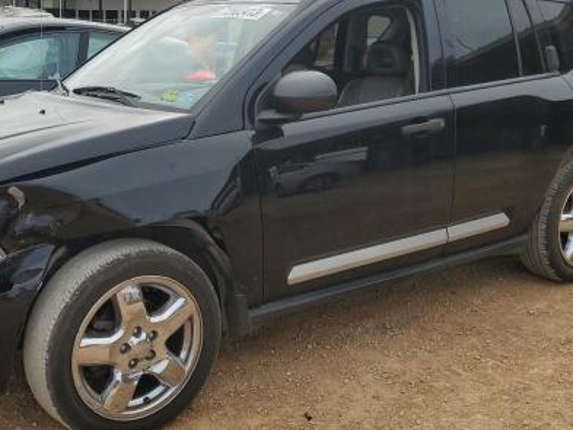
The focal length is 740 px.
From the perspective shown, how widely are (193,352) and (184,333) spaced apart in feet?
0.27

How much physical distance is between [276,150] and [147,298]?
81cm

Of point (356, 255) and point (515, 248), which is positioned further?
point (515, 248)

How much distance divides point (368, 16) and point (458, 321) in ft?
5.66

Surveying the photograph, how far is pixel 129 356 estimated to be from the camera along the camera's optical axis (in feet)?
8.99

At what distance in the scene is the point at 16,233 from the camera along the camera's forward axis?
2.48 m

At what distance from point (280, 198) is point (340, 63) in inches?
41.5

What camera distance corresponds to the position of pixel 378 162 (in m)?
3.43

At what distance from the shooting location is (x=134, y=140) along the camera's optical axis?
278cm

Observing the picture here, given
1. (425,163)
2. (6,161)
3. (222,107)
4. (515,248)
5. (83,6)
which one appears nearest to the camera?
(6,161)

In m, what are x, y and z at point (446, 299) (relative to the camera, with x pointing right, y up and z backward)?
(0.94, -0.50, -4.47)

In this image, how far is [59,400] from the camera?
2586 millimetres

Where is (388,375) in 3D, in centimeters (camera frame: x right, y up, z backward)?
(47, -75, -351)

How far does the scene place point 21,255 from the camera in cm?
248

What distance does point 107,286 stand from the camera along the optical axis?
8.57 feet

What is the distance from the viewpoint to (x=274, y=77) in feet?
10.4

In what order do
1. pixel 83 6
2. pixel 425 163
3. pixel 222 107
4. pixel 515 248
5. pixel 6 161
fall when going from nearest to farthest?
1. pixel 6 161
2. pixel 222 107
3. pixel 425 163
4. pixel 515 248
5. pixel 83 6

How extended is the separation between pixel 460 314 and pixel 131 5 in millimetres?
40046

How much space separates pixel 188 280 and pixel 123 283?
27cm

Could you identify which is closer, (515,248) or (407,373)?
(407,373)

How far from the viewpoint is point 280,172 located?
3100 millimetres

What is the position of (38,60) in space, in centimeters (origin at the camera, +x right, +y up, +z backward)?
(-225, 141, -653)
